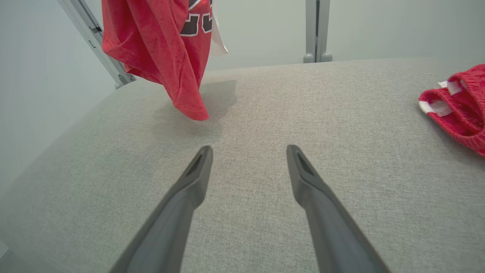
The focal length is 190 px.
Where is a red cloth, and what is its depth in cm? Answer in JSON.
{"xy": [164, 55], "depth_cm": 21.2}
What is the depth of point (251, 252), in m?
0.186
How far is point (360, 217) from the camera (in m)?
0.179
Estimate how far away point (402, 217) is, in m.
0.170
